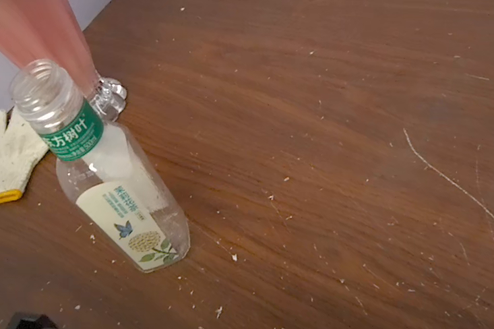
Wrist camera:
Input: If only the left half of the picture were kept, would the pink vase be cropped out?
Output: no
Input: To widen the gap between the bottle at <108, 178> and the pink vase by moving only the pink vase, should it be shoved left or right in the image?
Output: left
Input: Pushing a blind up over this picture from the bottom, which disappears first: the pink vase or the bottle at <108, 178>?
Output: the bottle
